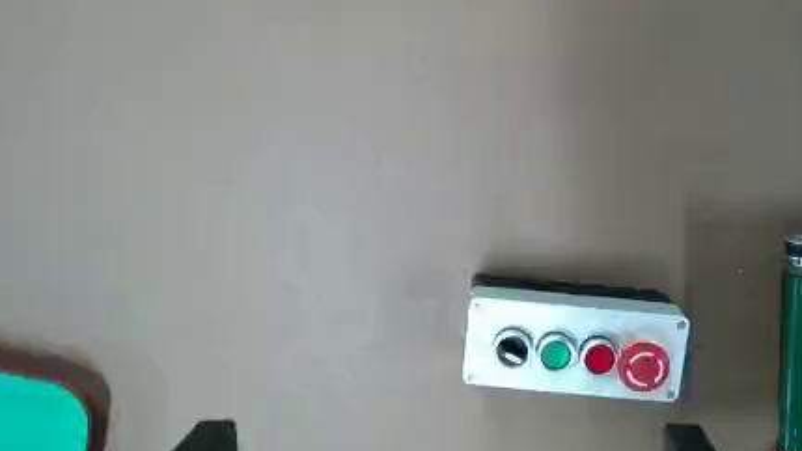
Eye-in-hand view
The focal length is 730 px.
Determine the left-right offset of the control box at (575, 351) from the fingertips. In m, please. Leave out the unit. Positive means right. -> 0.064
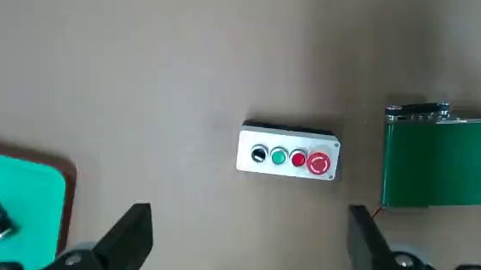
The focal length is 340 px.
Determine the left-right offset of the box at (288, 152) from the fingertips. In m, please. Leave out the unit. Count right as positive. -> 0.033
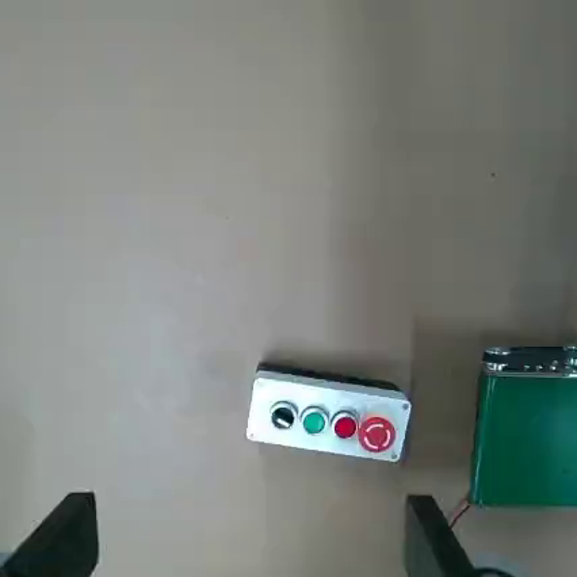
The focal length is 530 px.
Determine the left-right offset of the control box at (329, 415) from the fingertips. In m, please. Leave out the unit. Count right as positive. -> 0.052
